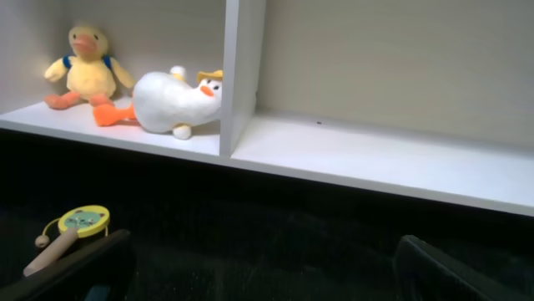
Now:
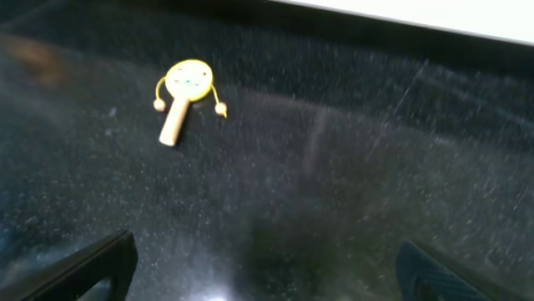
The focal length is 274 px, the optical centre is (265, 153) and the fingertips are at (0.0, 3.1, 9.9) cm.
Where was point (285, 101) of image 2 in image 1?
[172, 251]
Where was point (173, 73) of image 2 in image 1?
[69, 215]
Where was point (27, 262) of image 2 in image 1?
out of view
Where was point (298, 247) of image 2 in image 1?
out of view
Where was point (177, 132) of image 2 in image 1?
[50, 260]
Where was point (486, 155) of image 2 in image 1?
[348, 280]
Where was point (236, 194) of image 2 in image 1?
out of view
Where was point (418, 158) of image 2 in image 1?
[290, 285]
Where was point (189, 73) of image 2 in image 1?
[87, 214]
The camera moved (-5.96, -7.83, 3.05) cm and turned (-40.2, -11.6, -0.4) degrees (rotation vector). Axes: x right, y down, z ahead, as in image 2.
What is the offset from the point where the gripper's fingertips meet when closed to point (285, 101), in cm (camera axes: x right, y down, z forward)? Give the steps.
Match in image 1: (172, 251)
Lens distortion: small
With the camera's turn undone = (172, 251) rotated by (40.2, 11.6, 0.4) degrees = (232, 49)
Parallax in x = 232 − 285 = -53 px
Pixels from centre = 232 − 265 = -33 px
Depth = (focal length × move right − pixels from centre × move ahead) / parallax = (274 × (-5.96) − (-33) × 3.05) / (-53) = (-1633.04 − (-100.65)) / (-53) = -1532.39 / (-53) = 28.9 cm
Right of the camera = (x − centre x) × depth / focal length = (285 − 265) × 28.9 / 274 = 2.1 cm
Down from the camera = (y − centre y) × depth / focal length = (101 − 153) × 28.9 / 274 = -5.5 cm
From the fingertips = (right, down, depth) − fingertips = (2.1, -5.5, 28.9) − (0.0, 3.1, 9.9) = (2.1, -8.6, 19.0) cm
Between the fingers? no
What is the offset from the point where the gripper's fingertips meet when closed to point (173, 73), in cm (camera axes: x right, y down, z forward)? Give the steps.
Match in image 1: (69, 215)
Lens distortion: small
With the camera's turn undone = (69, 215) rotated by (40.2, 11.6, 0.4) degrees = (131, 13)
Parallax in y = 13 − 73 = -60 px
Pixels from centre = 13 − 153 = -140 px
Depth = (focal length × move down − pixels from centre × move ahead) / parallax = (274 × (-7.83) − (-140) × 3.05) / (-60) = (-2145.42 − (-427)) / (-60) = -1718.42 / (-60) = 28.6 cm
Right of the camera = (x − centre x) × depth / focal length = (173 − 265) × 28.6 / 274 = -9.6 cm
Down from the camera = (y − centre y) × depth / focal length = (73 − 153) × 28.6 / 274 = -8.4 cm
From the fingertips = (right, down, depth) − fingertips = (-9.6, -8.4, 28.6) − (0.0, 3.1, 9.9) = (-9.6, -11.5, 18.7) cm
Between the fingers? no
